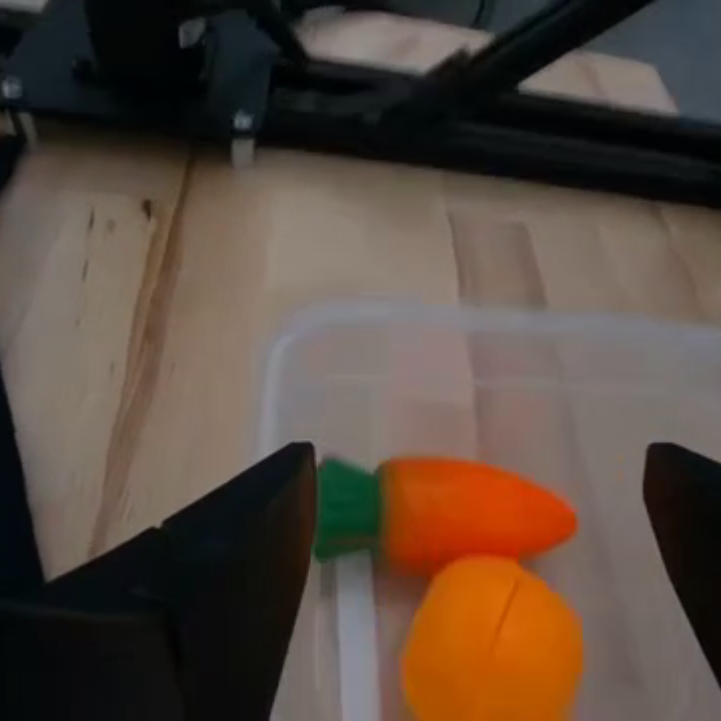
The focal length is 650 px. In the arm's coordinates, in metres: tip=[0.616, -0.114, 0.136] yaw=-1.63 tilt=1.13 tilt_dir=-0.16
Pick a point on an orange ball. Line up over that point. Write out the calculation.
Orange ball: at (491, 663)
Going straight down, the gripper lands at: (373, 702)
Offset right in the picture ~ 0.025 m
Offset up in the picture ~ -0.001 m
Picture right, in the arm's axes = (cos(yaw), sin(yaw)) = (cos(-1.63), sin(-1.63)) = (-0.059, -0.998)
Picture up, in the arm's axes = (-sin(yaw), cos(yaw)) = (0.998, -0.059)
Move = offset right * picture right + offset up * picture up = 0.025 * (-0.059, -0.998) + (-0.001) * (0.998, -0.059) = (-0.002, -0.025) m
Goal = tip + move = (0.616, -0.114) + (-0.002, -0.025) = (0.614, -0.139) m
Distance to move = sqrt((-0.002)**2 + (-0.025)**2) = 0.025 m
Lined up already (within 0.02 m)? 0.025 >= 0.02, so no
